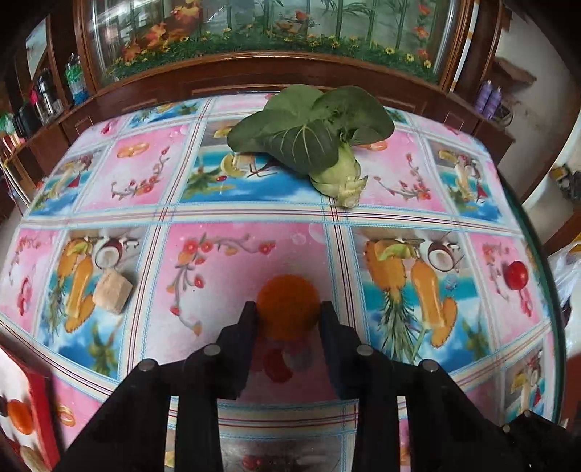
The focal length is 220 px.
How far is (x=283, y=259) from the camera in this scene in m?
0.15

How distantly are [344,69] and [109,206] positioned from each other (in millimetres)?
976

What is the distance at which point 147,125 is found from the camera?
0.740ft

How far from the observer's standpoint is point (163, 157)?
202 mm

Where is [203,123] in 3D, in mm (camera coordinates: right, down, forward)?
(-100, -152, 223)

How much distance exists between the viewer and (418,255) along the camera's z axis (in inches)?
6.27

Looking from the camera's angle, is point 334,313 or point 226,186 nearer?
point 334,313

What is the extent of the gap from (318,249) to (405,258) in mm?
70

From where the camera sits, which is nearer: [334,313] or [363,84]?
[334,313]

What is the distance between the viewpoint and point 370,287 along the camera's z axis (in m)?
0.14

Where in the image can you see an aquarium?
(253, 37)

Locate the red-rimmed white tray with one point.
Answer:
[35,409]

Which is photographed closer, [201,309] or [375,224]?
[201,309]

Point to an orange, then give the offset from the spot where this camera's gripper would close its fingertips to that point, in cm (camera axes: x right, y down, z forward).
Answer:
(287, 306), offset (0.0, -0.7, -2.5)

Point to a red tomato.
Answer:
(516, 274)

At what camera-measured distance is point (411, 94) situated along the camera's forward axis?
0.74m

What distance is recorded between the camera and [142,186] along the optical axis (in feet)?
0.60

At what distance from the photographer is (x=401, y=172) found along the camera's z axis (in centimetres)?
21.1

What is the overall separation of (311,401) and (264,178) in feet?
0.57

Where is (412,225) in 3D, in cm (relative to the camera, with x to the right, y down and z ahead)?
(11.0, -2.2, 17.4)

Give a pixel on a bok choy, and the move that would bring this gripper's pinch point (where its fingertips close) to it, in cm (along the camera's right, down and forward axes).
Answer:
(311,138), offset (1.8, -11.5, 1.5)

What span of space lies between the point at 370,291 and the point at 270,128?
144 mm
